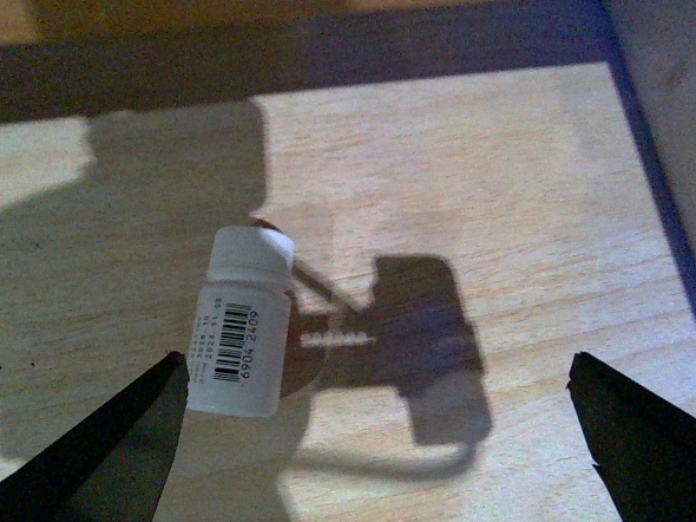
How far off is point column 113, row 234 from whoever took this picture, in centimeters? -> Looks like 16.6cm.
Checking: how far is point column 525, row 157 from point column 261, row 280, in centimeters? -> Roughly 11.9cm.
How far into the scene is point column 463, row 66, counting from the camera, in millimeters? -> It's 198mm away.
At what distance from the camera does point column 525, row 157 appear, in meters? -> It's about 0.190m away.
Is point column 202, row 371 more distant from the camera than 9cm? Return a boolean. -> True
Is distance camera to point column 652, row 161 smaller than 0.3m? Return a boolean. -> True
